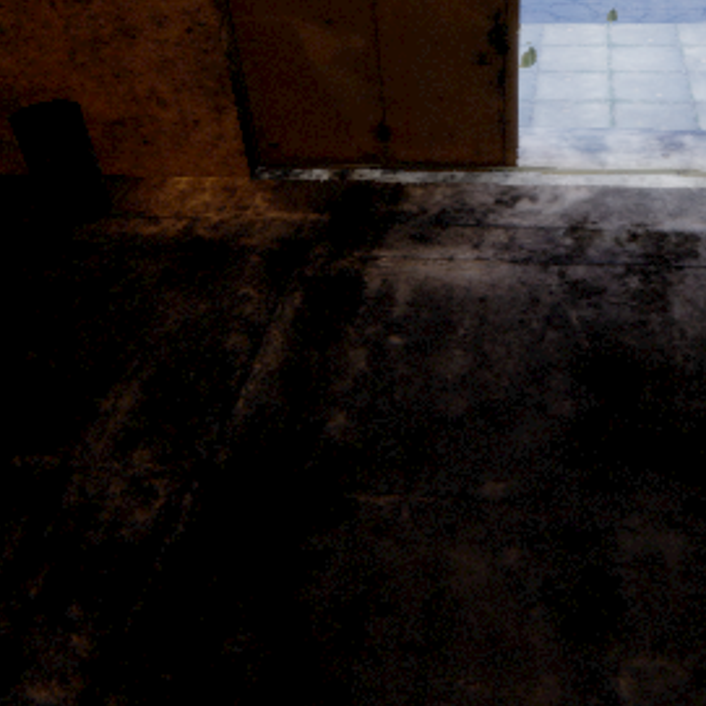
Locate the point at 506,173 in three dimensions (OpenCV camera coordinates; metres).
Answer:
(1.60, -1.84, 8.43)

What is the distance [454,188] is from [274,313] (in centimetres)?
249

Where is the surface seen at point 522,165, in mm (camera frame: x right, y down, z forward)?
(1798, -1964, 8596)

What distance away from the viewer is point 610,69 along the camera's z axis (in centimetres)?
1129

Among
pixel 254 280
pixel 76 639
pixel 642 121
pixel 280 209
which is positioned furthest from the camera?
pixel 642 121

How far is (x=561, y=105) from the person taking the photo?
10522mm

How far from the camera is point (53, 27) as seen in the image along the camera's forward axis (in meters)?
8.32

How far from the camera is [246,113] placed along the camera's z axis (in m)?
8.68

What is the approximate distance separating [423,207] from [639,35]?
6407mm

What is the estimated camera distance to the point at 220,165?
8879mm

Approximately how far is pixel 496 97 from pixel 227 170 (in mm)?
2870

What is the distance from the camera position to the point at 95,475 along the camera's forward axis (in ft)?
18.9

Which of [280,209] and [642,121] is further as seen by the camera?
[642,121]

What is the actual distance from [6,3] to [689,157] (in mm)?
6898

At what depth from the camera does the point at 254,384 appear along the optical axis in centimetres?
630

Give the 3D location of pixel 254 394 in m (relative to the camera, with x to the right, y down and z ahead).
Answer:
(-0.69, 0.30, 6.20)

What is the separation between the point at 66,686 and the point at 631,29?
11.8 metres

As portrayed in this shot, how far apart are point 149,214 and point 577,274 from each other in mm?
4245

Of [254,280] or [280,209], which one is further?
[280,209]

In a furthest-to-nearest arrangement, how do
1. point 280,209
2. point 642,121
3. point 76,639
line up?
point 642,121 > point 280,209 > point 76,639

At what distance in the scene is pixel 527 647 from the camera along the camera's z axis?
4342 mm

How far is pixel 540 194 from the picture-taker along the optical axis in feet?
26.3
